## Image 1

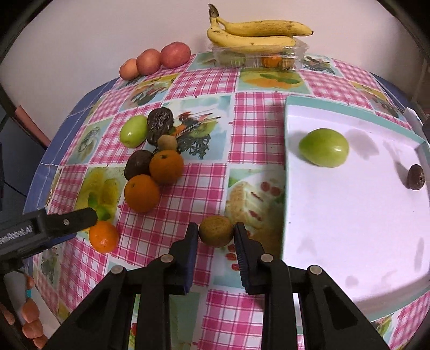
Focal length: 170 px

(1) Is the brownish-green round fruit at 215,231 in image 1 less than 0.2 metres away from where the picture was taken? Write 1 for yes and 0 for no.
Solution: 1
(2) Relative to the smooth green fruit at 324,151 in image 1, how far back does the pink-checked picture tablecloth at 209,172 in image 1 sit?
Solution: 0.050 metres
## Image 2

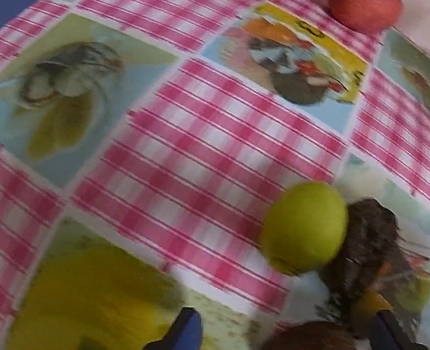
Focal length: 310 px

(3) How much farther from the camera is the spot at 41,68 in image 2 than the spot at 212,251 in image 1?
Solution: 0.042 metres
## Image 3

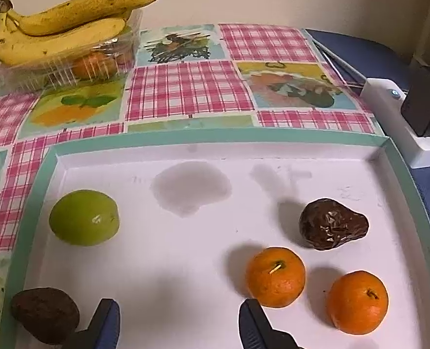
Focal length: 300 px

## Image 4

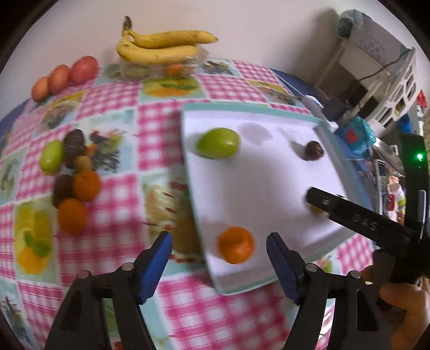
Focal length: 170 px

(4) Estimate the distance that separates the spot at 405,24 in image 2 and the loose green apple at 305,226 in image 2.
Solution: 0.350 metres
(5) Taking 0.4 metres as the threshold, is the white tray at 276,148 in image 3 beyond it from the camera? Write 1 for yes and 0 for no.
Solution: 0
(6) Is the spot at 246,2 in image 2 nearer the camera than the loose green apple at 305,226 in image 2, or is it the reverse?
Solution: The loose green apple at 305,226 in image 2
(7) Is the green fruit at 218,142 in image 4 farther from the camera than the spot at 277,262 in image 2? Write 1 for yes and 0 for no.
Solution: 1
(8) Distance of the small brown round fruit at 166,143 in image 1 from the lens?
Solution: 0.182 metres
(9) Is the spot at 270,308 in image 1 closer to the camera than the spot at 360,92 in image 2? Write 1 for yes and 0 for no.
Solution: 1
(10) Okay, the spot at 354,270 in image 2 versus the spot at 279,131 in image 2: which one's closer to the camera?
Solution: The spot at 354,270 in image 2
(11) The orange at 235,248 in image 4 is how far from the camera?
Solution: 0.139 metres
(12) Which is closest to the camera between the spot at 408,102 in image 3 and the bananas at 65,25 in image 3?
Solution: The spot at 408,102 in image 3
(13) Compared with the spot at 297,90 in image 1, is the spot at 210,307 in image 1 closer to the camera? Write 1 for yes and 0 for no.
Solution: 1
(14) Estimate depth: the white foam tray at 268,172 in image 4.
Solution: 0.216 metres
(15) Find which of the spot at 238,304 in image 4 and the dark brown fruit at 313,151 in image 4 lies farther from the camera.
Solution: The dark brown fruit at 313,151 in image 4
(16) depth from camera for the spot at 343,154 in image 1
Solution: 0.116 metres
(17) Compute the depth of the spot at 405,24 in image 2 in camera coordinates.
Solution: 0.310 metres
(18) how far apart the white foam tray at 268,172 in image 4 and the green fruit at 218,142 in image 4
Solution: 0.083 metres
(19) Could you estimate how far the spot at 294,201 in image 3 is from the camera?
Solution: 0.220 metres
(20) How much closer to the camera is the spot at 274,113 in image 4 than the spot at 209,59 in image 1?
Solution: 0.062 metres
